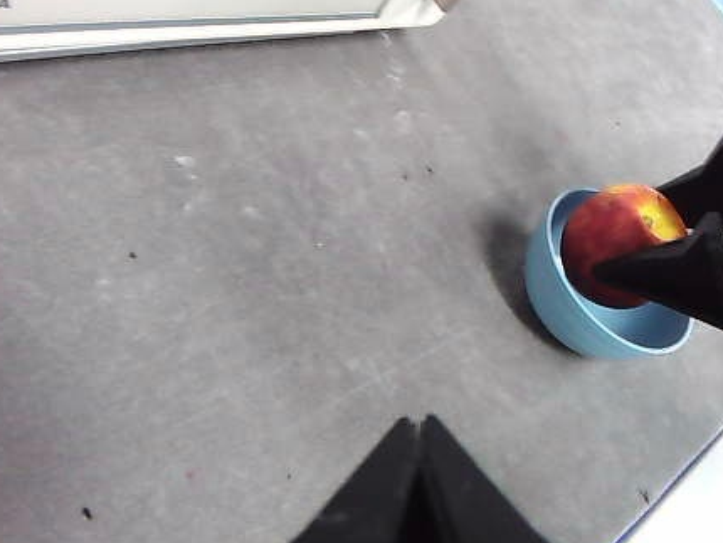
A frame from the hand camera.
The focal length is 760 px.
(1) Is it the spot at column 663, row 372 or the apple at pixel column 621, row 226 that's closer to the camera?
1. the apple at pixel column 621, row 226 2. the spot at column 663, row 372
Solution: 1
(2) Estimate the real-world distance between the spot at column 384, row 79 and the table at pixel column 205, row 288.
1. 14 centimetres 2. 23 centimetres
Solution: 2
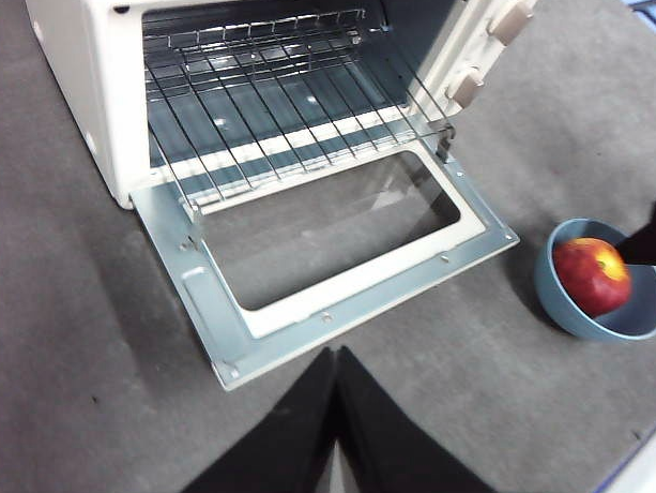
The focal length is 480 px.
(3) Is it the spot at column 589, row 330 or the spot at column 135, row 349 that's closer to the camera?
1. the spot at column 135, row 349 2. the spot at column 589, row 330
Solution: 1
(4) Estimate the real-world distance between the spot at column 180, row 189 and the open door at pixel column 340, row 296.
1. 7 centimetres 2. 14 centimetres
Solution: 2
